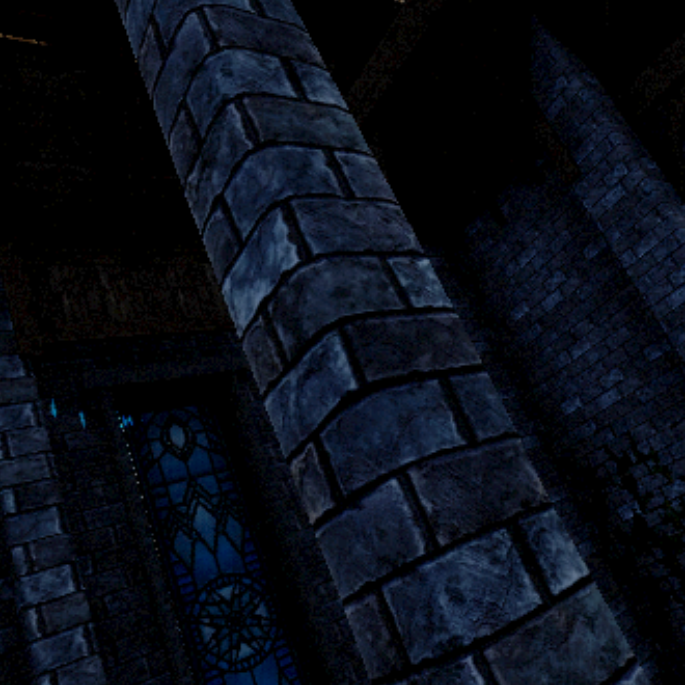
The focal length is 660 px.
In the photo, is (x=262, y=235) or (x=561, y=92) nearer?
(x=262, y=235)

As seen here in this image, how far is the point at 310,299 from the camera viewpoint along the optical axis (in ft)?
5.78

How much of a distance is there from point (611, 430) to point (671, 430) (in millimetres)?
830

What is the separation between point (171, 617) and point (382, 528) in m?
4.91

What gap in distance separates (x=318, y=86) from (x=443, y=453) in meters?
1.33

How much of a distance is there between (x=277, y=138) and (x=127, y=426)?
5.54 meters

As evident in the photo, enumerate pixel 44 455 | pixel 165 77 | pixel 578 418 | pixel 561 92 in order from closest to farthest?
pixel 165 77 → pixel 44 455 → pixel 561 92 → pixel 578 418

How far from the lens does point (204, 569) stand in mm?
6560

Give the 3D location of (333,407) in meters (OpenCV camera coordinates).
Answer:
(-0.02, 0.16, 1.70)

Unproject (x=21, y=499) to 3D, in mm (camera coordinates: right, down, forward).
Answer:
(-2552, 1259, 5670)

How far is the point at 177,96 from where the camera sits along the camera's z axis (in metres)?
2.27

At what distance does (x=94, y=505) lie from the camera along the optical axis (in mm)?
6173

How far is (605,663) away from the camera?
1.50m

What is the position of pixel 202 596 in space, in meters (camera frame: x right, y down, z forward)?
(-1.27, 2.37, 6.42)

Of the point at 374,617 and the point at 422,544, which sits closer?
the point at 422,544

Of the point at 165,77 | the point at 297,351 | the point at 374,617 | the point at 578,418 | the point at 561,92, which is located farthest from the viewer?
the point at 578,418

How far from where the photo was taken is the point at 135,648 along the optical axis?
572cm

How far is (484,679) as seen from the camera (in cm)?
139

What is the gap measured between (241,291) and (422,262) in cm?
55

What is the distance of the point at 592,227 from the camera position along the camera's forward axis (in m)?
8.44

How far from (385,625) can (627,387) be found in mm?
7533

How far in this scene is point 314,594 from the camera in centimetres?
655
